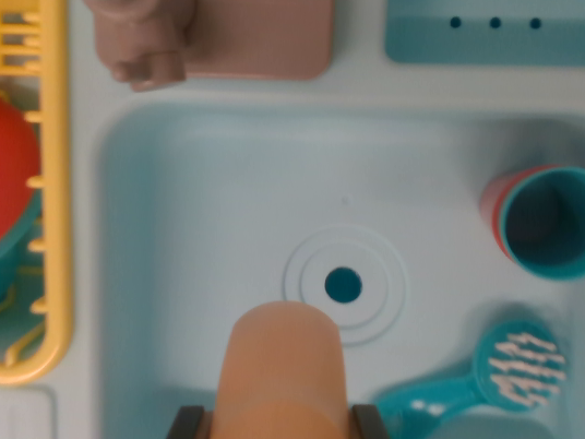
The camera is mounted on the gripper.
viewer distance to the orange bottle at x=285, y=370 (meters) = 0.131
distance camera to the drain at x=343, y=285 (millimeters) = 321
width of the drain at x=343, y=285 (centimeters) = 1.8
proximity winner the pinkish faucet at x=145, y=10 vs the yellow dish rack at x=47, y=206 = pinkish faucet
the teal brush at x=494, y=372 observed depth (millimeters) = 296
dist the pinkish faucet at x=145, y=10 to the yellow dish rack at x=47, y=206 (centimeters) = 10.1
